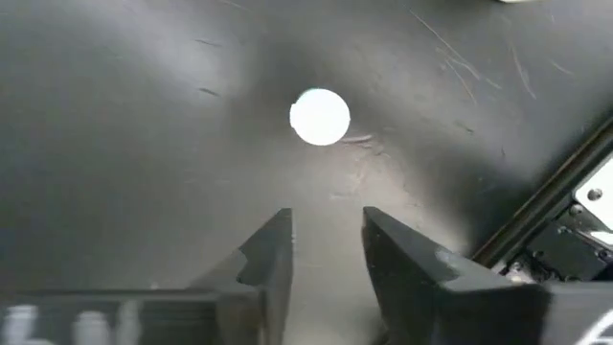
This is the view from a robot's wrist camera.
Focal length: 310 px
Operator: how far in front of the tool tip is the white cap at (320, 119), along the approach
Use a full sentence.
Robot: Along the tool axis, the white cap at (320, 119) sits beyond the tool tip by 54 millimeters.
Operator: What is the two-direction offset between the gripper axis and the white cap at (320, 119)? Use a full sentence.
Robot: To face the white cap at (320, 119) head-on, the hand should translate 3 millimeters to the left and 25 millimeters up.
